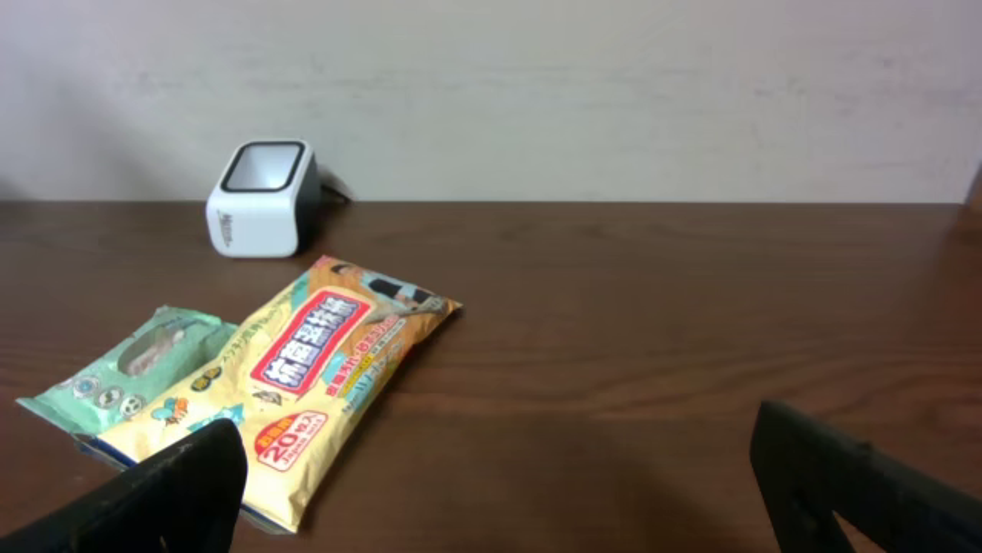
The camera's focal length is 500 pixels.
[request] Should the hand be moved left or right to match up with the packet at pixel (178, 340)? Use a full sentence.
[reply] To reach the packet at pixel (178, 340), the hand has to go left.
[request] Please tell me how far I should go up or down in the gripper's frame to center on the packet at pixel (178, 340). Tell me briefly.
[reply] Shift 0.10 meters down.
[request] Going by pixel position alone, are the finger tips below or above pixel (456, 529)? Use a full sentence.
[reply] In the 2D image, the finger tips are above pixel (456, 529).
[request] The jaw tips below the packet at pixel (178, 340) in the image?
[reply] Yes.
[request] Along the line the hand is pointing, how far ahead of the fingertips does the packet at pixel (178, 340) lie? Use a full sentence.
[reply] The along-axis distance from the fingertips to the packet at pixel (178, 340) works out to 0.21 meters.
